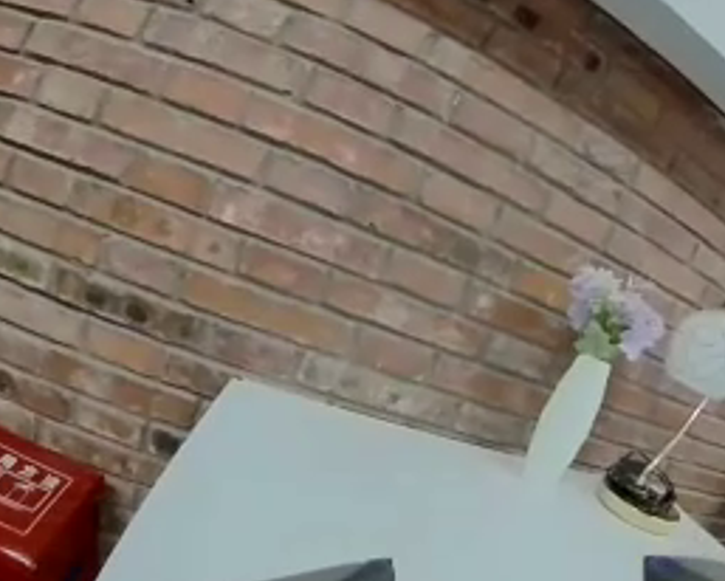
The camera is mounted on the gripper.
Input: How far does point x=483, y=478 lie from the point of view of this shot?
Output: roughly 54 cm
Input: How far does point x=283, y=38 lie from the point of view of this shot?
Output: roughly 56 cm
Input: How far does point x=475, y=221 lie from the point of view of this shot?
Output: roughly 59 cm
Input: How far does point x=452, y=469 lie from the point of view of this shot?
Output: roughly 54 cm
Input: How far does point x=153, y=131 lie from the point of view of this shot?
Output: roughly 58 cm
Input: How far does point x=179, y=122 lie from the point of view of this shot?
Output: roughly 58 cm
